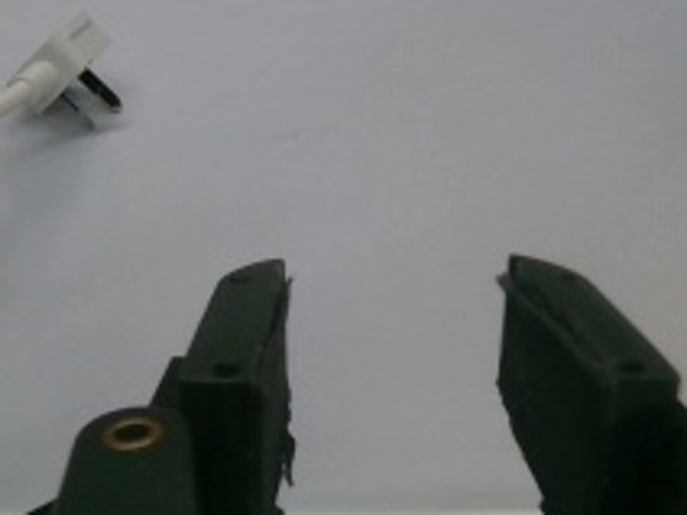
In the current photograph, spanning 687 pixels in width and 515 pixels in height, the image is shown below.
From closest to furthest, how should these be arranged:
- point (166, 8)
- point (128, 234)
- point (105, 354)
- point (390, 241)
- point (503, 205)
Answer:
1. point (105, 354)
2. point (128, 234)
3. point (390, 241)
4. point (503, 205)
5. point (166, 8)

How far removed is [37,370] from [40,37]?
0.180 m

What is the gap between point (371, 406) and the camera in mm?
223

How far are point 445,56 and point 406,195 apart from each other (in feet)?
0.368

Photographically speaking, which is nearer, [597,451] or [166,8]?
[597,451]

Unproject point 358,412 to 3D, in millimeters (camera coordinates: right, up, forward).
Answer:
(4, -49, 220)

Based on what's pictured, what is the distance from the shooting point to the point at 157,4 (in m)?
0.354

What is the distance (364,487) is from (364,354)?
4.7 cm

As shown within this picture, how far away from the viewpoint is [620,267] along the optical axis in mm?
284

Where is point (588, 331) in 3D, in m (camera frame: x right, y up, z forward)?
(0.028, -0.009, 0.081)

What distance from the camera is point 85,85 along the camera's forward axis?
27.2 centimetres

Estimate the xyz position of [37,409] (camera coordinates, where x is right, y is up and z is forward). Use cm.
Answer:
(-9.0, -4.5, 20.3)

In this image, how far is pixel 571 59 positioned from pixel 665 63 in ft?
0.191

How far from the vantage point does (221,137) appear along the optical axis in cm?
29.6

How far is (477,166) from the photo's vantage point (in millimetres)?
311

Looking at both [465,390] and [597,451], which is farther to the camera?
[465,390]

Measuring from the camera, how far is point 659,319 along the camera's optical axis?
0.883 feet

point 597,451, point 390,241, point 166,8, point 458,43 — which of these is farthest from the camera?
point 458,43

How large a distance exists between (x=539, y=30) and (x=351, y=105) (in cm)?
14.1

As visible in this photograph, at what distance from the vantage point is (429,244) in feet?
0.900

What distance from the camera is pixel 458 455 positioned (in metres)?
0.217

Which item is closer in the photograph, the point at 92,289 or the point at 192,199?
the point at 92,289

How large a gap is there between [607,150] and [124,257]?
22.6 cm
